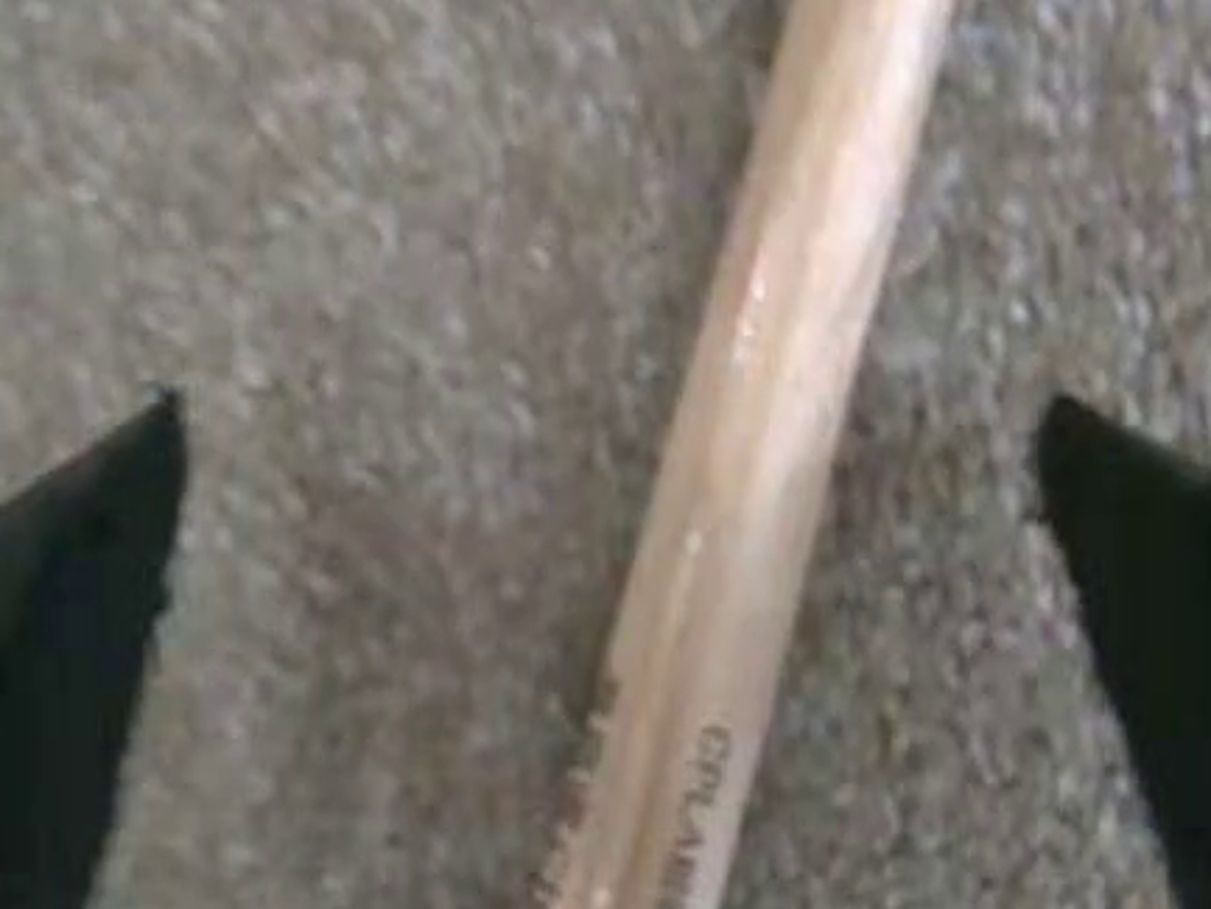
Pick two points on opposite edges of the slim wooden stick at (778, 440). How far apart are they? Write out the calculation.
Physical span ≈ 1.5 cm
Opposite edges: (674, 411), (836, 457)
Span in pixels = √((836 − 674)² + (457 − 411)²) = 168 px
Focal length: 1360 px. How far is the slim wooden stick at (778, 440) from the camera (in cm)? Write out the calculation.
Depth = focal length × physical span / span in pixels = 1360 × 1.5 / 168 = 12.1 cm
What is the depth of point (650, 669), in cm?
12.4
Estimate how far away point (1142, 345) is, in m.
0.129
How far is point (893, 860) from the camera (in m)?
0.129
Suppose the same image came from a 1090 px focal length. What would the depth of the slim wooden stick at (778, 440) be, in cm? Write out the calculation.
Depth = focal length × physical span / span in pixels = 1090 × 1.5 / 168 = 9.7 cm
